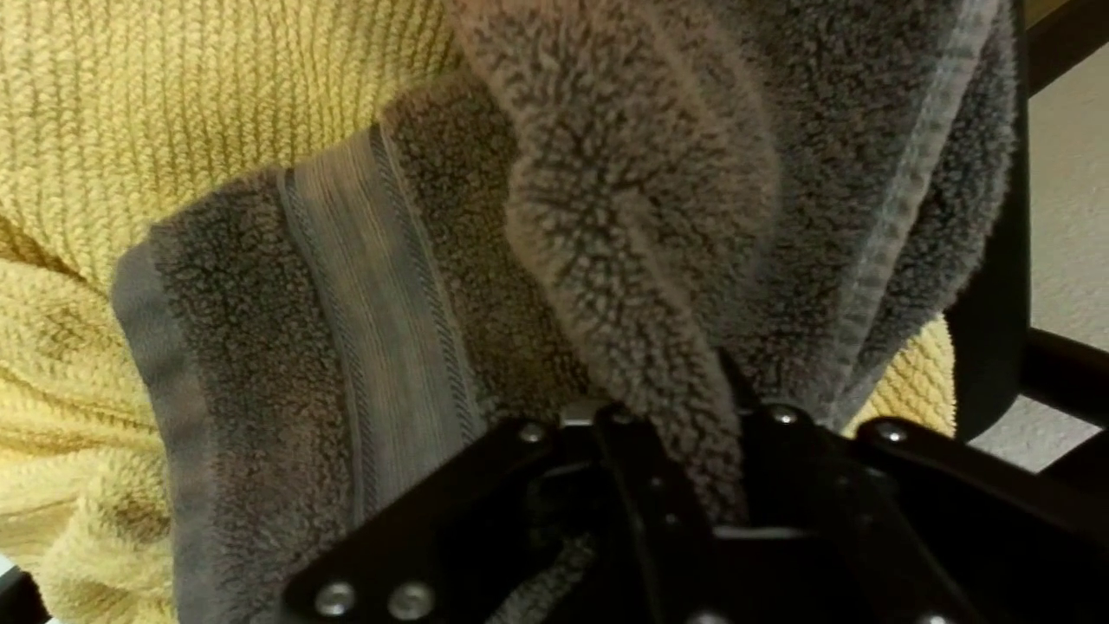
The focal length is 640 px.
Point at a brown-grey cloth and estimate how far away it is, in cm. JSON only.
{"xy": [698, 176], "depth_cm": 15.0}
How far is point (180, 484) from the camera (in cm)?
18.1
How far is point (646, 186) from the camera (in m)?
0.146
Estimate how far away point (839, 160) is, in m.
0.163
